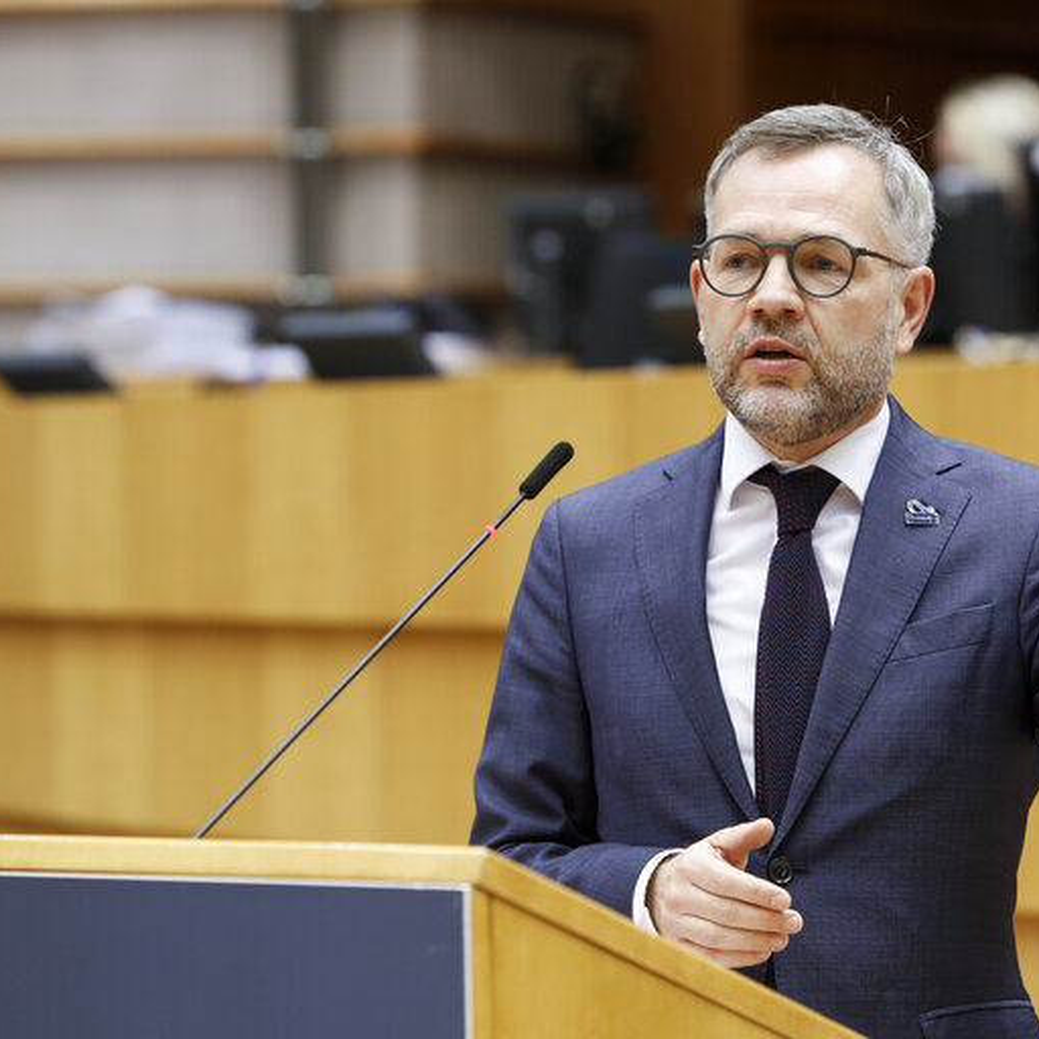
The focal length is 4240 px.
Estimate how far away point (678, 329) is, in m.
7.070
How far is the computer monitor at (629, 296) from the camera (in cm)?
859.4
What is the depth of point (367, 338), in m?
7.672
